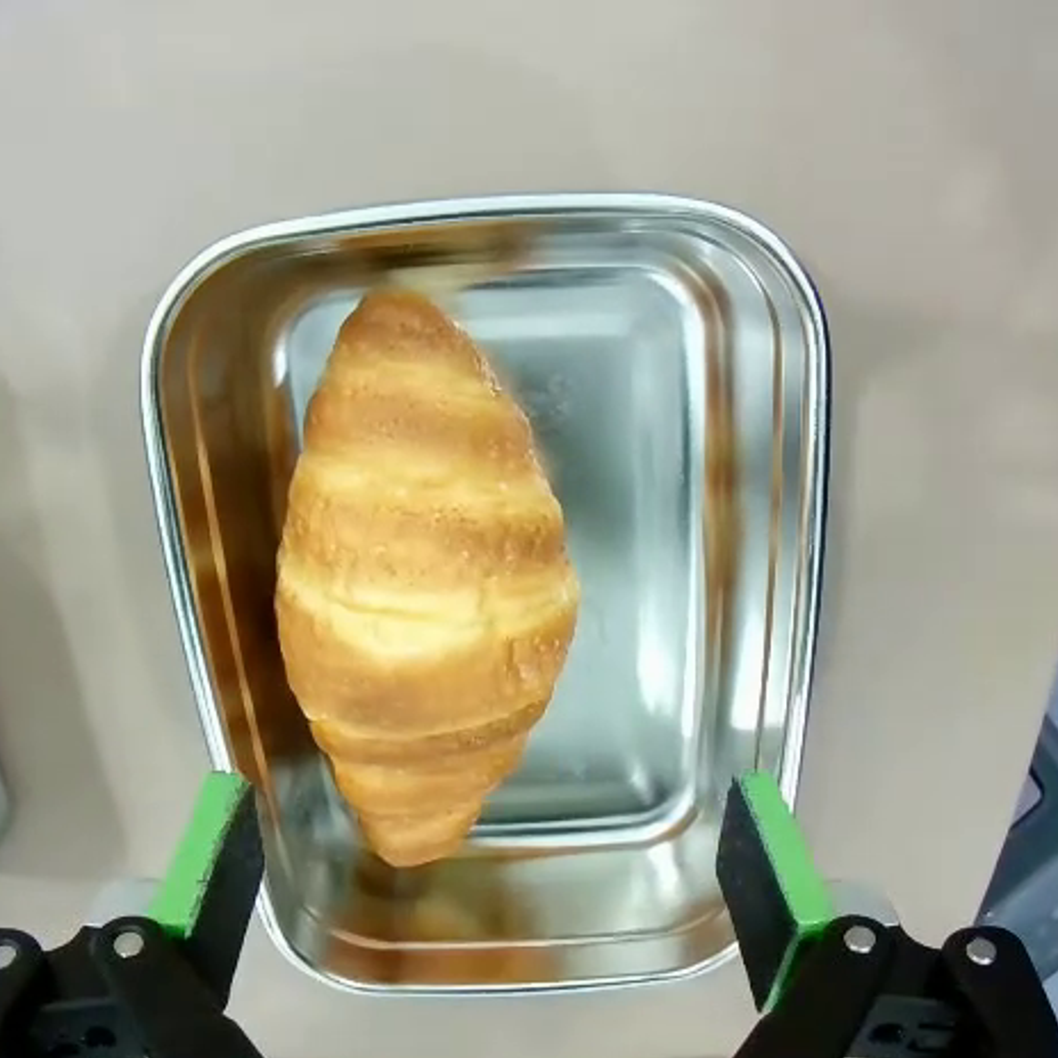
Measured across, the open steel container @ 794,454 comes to 12.8 centimeters.
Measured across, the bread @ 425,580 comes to 6.7 centimeters.
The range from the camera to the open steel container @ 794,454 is 15.2 centimeters.
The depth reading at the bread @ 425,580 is 16.2 centimeters.
